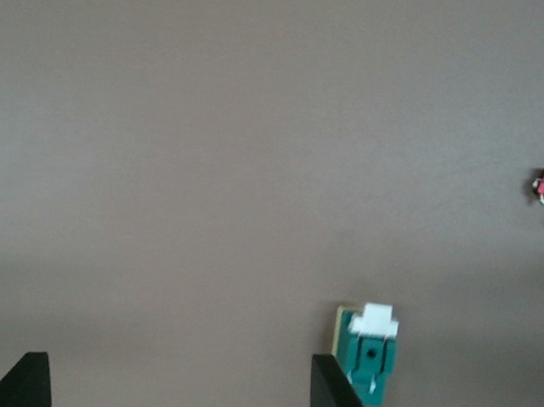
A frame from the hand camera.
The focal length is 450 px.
I need to move sideways to line up with the load switch seen at (367,350), and the move is 14.9 cm right.
Depth-wise, along the approach, the load switch seen at (367,350) lies in front of the fingers by 21.4 cm.
